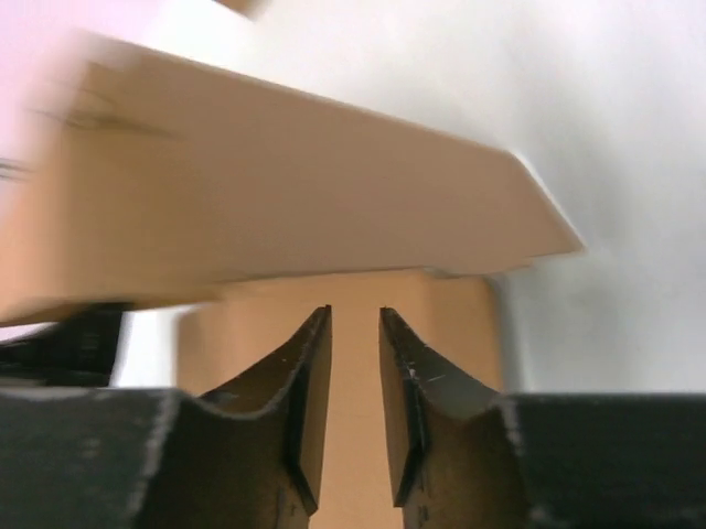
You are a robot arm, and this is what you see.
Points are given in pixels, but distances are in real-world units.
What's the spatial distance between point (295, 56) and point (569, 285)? Roughly 0.309 m.
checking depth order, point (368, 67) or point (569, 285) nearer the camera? Point (569, 285) is in front.
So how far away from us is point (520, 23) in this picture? It's 0.235 m away.
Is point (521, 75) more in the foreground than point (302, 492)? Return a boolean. false
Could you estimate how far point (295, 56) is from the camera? That's 0.388 m.
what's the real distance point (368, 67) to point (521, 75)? Around 0.124 m, point to point.
